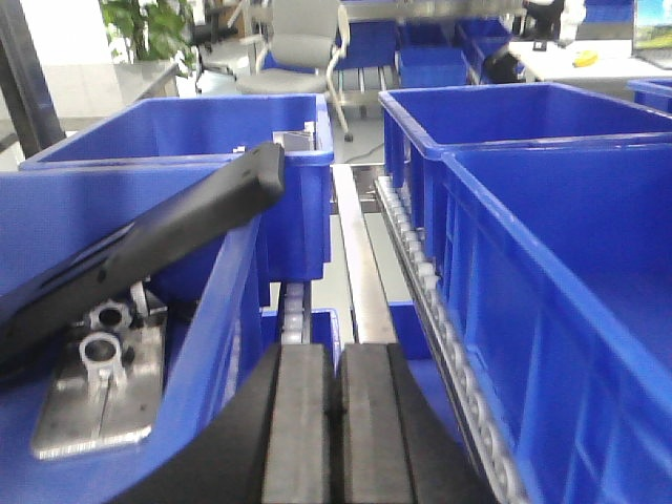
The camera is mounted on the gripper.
Q: Distance of the black bar at (158, 247) from the lens, in metres?
A: 0.409 metres.
Q: I'd like to know which is nearer the camera: the spot at (375, 413) or the spot at (607, 441).
A: The spot at (375, 413).
Q: Depth-wise, which is further back, the spot at (171, 181) or the spot at (615, 324)?
A: The spot at (171, 181).
Q: The spot at (77, 290) is how far from the camera, in metres?
A: 0.425 metres.
Q: Determine whether the spot at (245, 395) or the spot at (275, 172) is closer to the camera.
A: The spot at (245, 395).
Q: need distance the black bar at (158, 247) to the spot at (615, 324)
In metres, please.
A: 0.314 metres.
